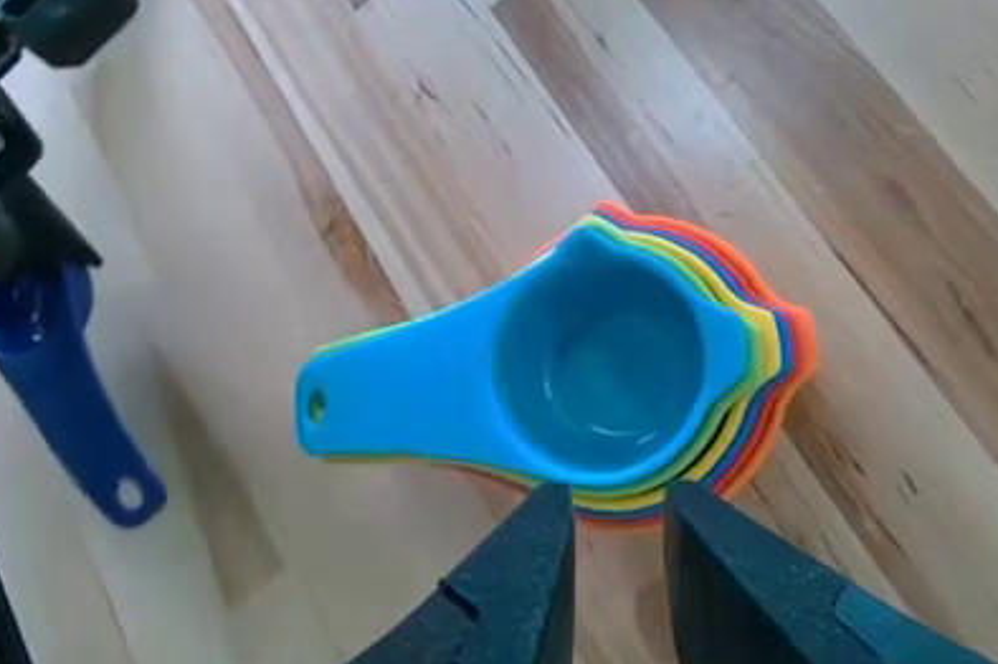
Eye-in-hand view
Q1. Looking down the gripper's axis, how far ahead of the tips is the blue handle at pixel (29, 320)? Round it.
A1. approx. 19 centimeters

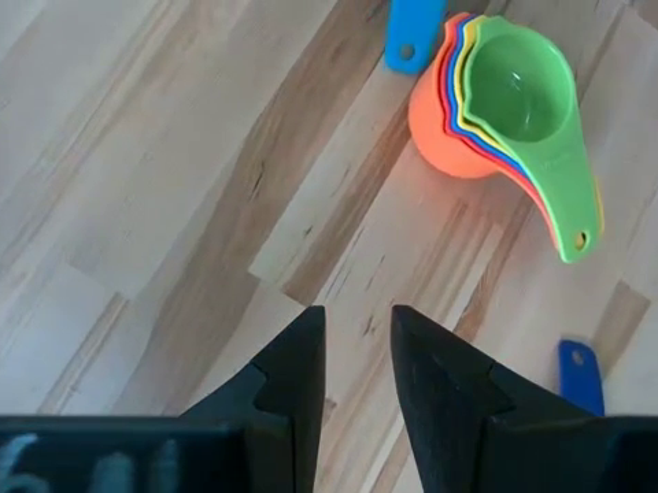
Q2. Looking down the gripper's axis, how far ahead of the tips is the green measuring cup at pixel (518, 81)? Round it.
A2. approx. 18 centimeters

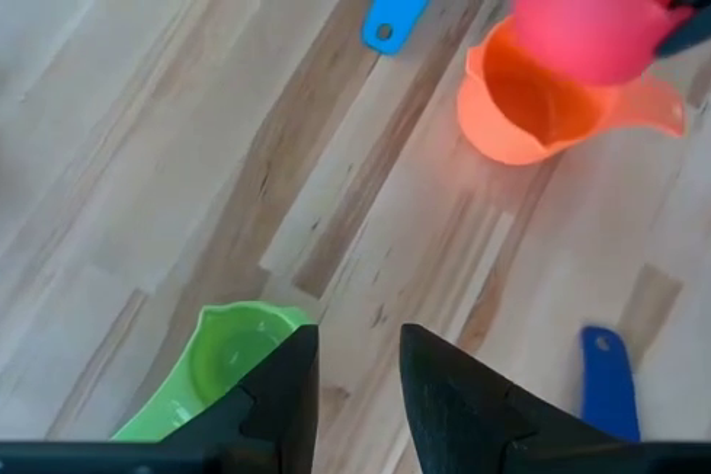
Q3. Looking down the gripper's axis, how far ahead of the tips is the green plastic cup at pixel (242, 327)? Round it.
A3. approx. 13 centimeters

